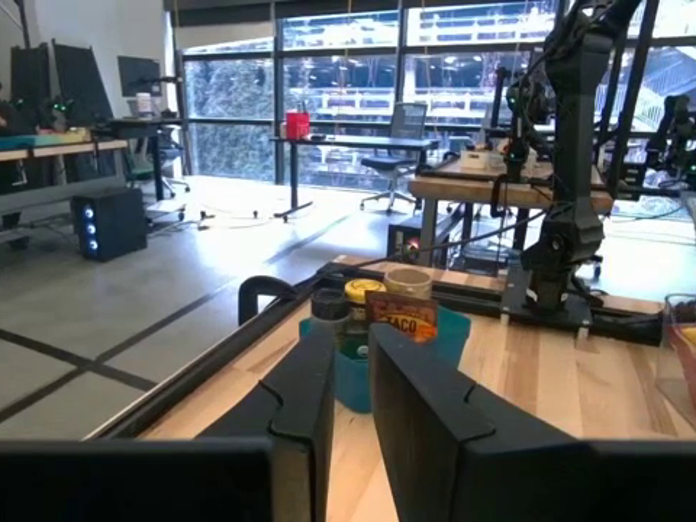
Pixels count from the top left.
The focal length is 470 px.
Judging by eye, the surface at (16, 189) is 3.2 m from the camera.
Judging by eye, the surface at (418, 110) is 4.7 m from the camera.
Judging by eye, the surface at (216, 322) is 2.6 m from the camera.
Judging by eye, the surface at (276, 134) is 5.4 m from the camera.
Judging by eye, the surface at (354, 168) is 5.3 m from the camera.
The distance separating the surface at (418, 110) and the surface at (482, 403) is roughly 4.9 m.
The estimated distance from the surface at (292, 412) to the surface at (16, 189) is 4.0 m.
